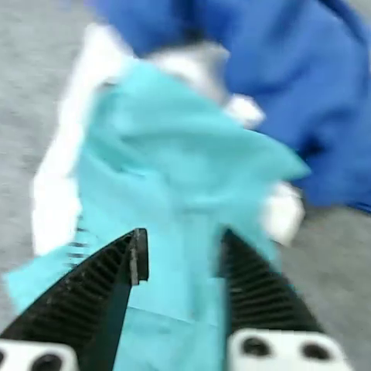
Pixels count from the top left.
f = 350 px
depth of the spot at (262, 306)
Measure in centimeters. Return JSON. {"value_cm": 9.2}
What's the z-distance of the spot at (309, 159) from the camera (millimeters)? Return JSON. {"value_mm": 213}
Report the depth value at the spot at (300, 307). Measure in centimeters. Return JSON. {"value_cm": 9.1}
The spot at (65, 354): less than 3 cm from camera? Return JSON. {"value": false}
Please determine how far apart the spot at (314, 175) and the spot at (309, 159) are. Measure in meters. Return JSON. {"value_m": 0.010}
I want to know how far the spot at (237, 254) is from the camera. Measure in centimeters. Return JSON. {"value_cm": 11.5}
